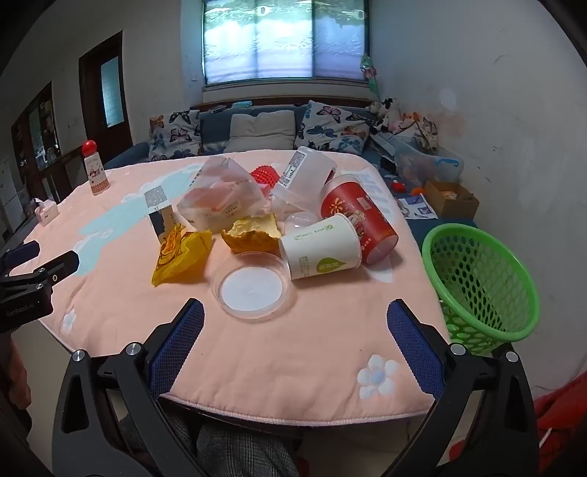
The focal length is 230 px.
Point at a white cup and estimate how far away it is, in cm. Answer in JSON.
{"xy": [321, 251], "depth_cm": 24.9}
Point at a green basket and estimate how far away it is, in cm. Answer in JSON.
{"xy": [481, 286], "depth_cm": 37.3}
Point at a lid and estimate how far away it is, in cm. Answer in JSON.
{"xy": [253, 286], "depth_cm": 26.6}
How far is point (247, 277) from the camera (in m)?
0.278
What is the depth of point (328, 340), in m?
0.210
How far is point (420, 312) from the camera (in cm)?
22.8
